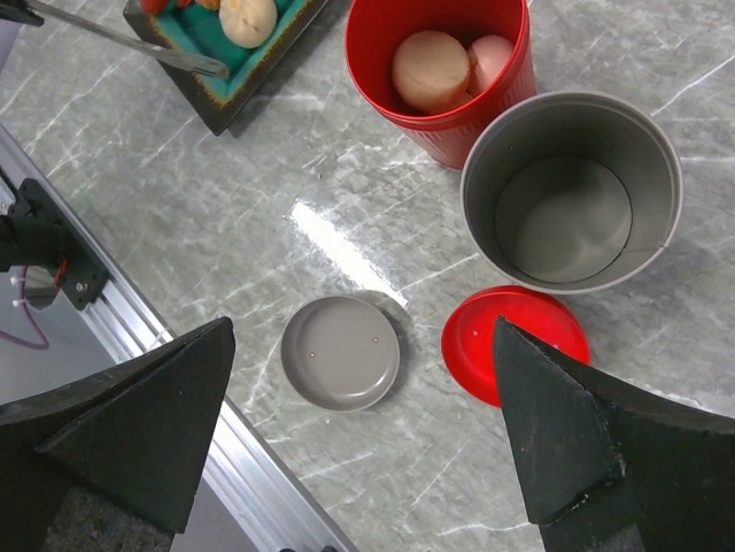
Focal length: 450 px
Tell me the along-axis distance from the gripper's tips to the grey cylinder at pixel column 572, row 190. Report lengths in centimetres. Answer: 20.4 centimetres.
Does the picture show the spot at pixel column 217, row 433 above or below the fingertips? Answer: Below.
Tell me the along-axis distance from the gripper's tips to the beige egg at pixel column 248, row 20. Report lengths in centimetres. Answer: 38.2 centimetres.
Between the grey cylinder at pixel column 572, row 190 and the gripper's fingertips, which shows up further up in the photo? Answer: The grey cylinder at pixel column 572, row 190.
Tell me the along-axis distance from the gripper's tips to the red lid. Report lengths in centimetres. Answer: 12.2 centimetres.
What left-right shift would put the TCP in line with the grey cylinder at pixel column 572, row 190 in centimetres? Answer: 16.2 centimetres to the right.
